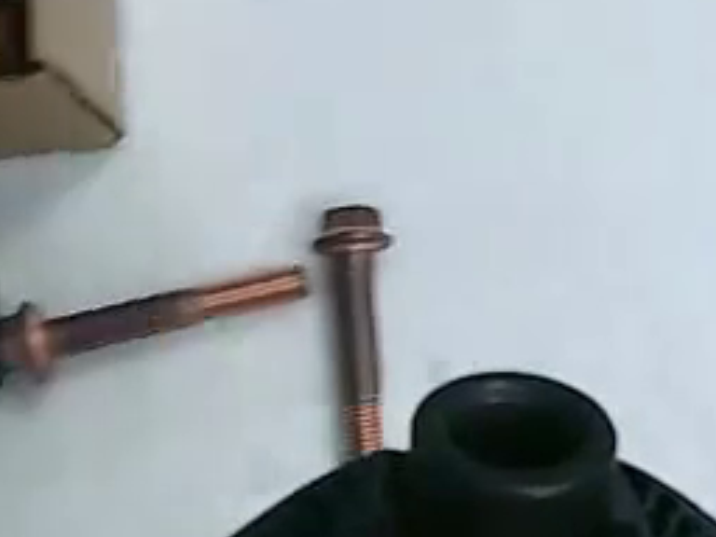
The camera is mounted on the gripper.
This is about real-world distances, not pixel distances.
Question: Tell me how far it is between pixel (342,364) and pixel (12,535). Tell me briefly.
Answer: 8.8cm

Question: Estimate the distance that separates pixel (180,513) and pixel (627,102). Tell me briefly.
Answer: Close to 14.5cm.

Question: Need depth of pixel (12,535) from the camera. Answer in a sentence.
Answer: It's roughly 31.1cm from the lens.

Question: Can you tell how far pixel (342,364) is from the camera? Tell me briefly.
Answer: Looks like 30.2cm.

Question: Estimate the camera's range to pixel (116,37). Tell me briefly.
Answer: 31.3cm, roughly.

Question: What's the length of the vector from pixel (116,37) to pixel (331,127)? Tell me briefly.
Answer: Looks like 5.5cm.

